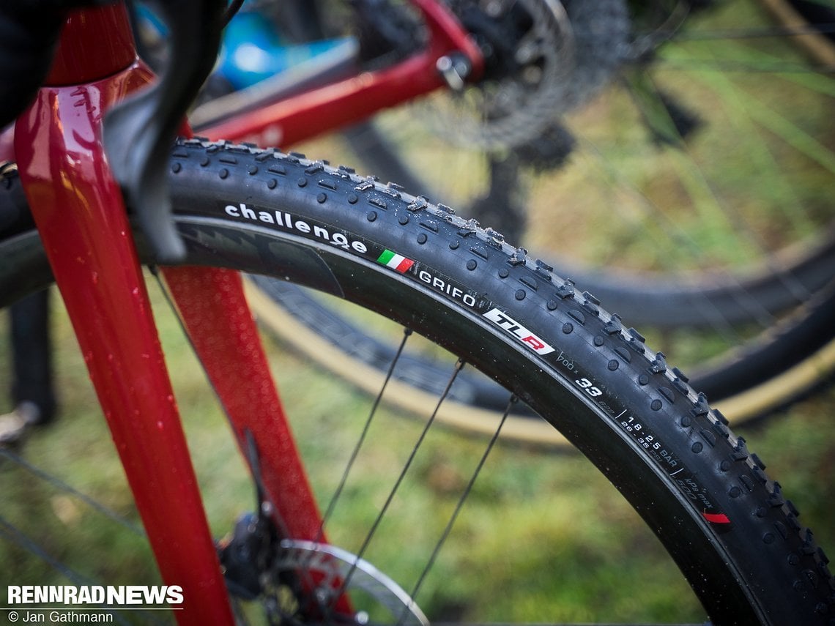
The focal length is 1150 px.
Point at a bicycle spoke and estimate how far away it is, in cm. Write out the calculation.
Location: (400, 479)
Opposite edges: (336, 597), (461, 361)
Size in pixels = sqrt((461 - 336)^2 + (597 - 361)^2) = 267 px
Actual size: about 20.0 cm
Depth = focal length * actual size / size in pixels = 1150 * 20.0 / 267 = 86.1 cm
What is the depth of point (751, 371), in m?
1.189
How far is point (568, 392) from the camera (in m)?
0.738
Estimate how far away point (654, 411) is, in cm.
72.5
